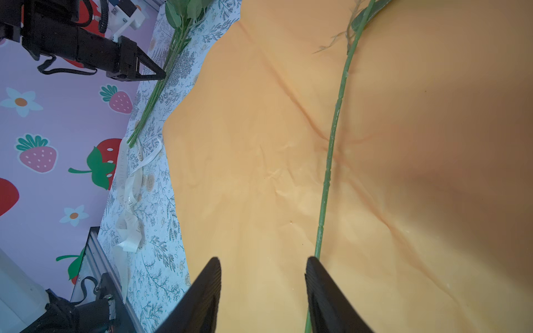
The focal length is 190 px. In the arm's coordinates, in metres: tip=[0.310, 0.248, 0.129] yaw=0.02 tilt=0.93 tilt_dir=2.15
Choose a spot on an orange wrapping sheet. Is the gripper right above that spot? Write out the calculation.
Orange wrapping sheet: pixel (428, 245)
Where the gripper would land: (328, 244)
Gap right in the picture ≈ 0.077 m
Gap up in the picture ≈ 0.003 m
Picture right, in the arm's axes = (cos(yaw), sin(yaw)) = (cos(0.02), sin(0.02)) = (1.000, 0.020)
Picture up, in the arm's axes = (-sin(yaw), cos(yaw)) = (-0.020, 1.000)
Move = gap right · picture right + gap up · picture up = 0.077 · (1.000, 0.020) + 0.003 · (-0.020, 1.000) = (0.077, 0.005) m
New position = tip + move = (0.310, 0.248) + (0.077, 0.005) = (0.387, 0.253) m
Length of the move = √(0.077² + 0.005²) = 0.077 m
Lined up (within 0.02 m)? 0.077 ≥ 0.02, so no
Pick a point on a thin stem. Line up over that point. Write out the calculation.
Thin stem: pixel (321, 222)
Where the gripper would land: (328, 244)
Gap right in the picture ≈ -0.004 m
Gap up in the picture ≈ 0.019 m
Picture right, in the arm's axes = (cos(yaw), sin(yaw)) = (cos(0.02), sin(0.02)) = (1.000, 0.020)
Picture up, in the arm's axes = (-sin(yaw), cos(yaw)) = (-0.020, 1.000)
Move = gap right · picture right + gap up · picture up = -0.004 · (1.000, 0.020) + 0.019 · (-0.020, 1.000) = (-0.004, 0.019) m
New position = tip + move = (0.310, 0.248) + (-0.004, 0.019) = (0.306, 0.267) m
Length of the move = √((-0.004)² + 0.019²) = 0.019 m
Lined up to begin with (within 0.02 m)? 0.019 < 0.02, so yes
